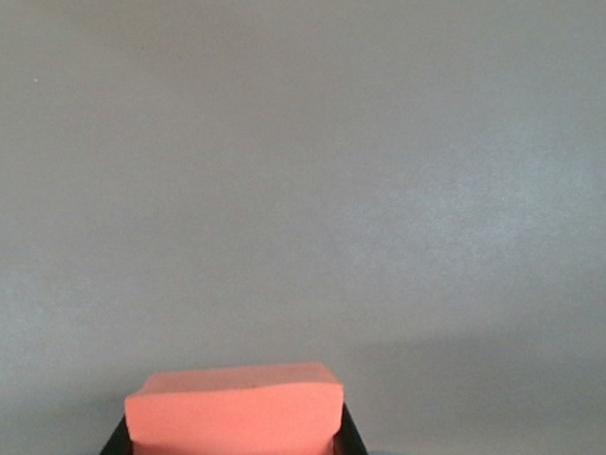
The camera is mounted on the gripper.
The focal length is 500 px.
> How far is the orange block at column 234, row 437 from me, looking through this camera?
13 centimeters
> Could you work out the distance between point column 448, row 240 and the orange block at column 234, row 437?
24 centimeters
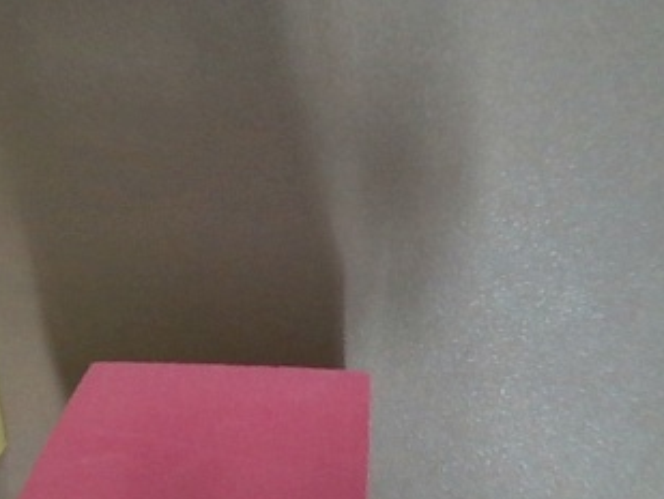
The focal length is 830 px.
> How far is point column 52, row 332 from me, looking through this camera?
20 centimeters
> Could you work out the distance between point column 33, row 52 and point column 344, row 164?
7 centimeters
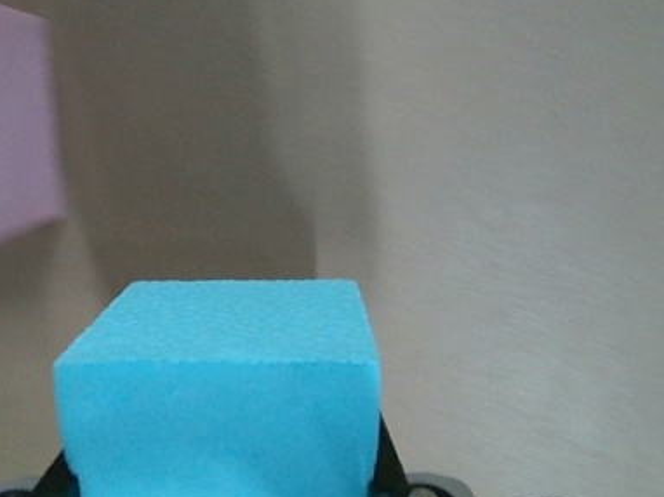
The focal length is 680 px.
> How far is point column 631, row 54 from me, looking through this camera?
20 centimeters
> Could you work out the distance between the blue block at column 216, row 437 and point column 631, row 54?
16 centimeters
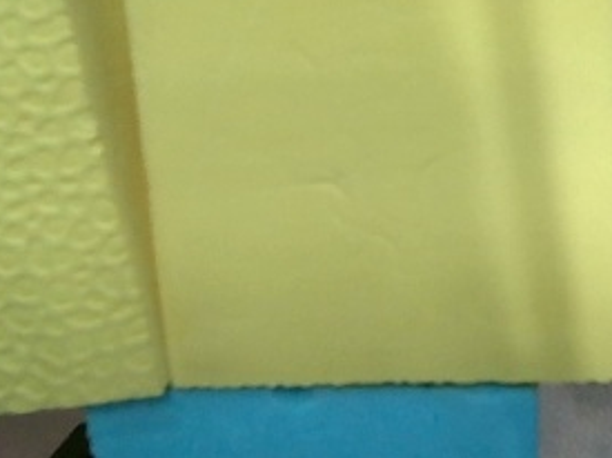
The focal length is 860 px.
> How far is the yellow block at column 381, row 138 from me, looking through this camera?
10 centimeters
> Could you work out the distance between the yellow block at column 381, row 138 and point column 526, row 456?
4 centimeters
